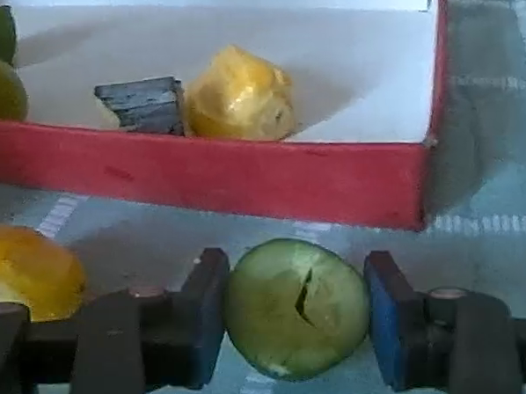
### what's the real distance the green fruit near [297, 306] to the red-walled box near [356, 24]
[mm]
It comes to 246 mm.

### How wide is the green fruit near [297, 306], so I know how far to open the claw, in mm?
About 29 mm across.

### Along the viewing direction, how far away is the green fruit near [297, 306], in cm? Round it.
Approximately 12 cm.

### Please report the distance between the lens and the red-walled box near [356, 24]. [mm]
The depth is 353 mm.

